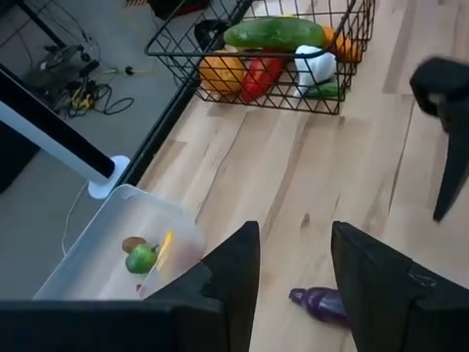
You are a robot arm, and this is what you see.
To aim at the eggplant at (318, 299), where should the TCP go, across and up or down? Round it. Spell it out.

right three centimetres and down fourteen centimetres

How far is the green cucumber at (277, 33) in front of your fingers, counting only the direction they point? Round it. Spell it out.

forty centimetres

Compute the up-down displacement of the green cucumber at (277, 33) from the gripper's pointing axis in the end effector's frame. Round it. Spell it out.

up ten centimetres

